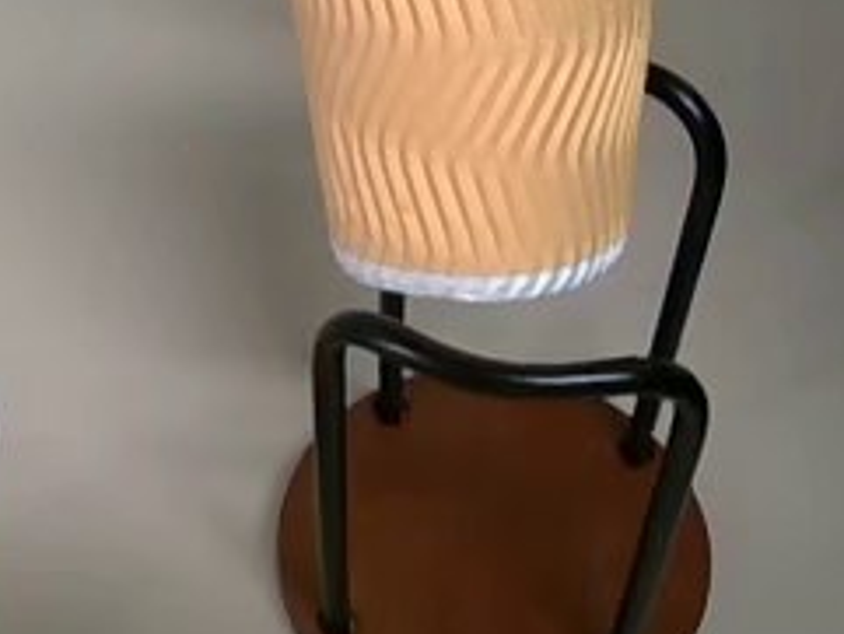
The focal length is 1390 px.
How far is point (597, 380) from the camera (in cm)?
25.3
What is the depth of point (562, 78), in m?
0.234
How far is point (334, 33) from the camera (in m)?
0.241
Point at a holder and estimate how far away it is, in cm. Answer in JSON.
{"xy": [506, 590], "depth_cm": 32.8}
